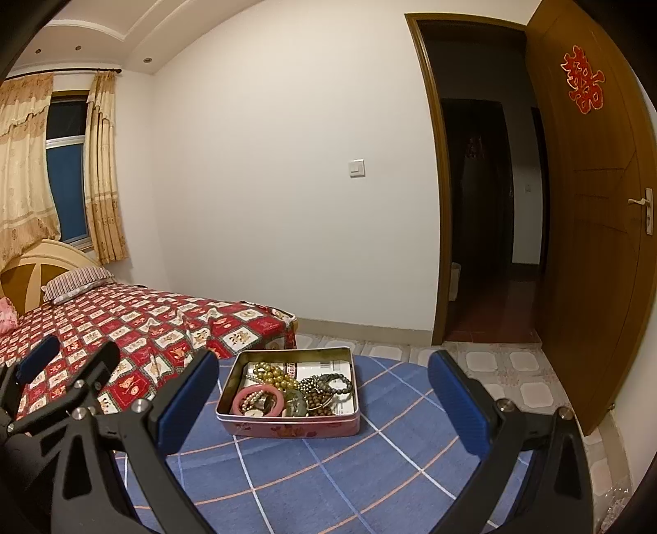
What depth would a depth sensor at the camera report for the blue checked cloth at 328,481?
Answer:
~8.9 inches
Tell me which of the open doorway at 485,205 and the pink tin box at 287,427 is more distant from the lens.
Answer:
the open doorway
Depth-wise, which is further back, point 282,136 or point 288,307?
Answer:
point 288,307
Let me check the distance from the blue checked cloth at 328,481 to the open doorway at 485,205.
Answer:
~116.7 inches
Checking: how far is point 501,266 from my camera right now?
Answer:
~95.7 inches
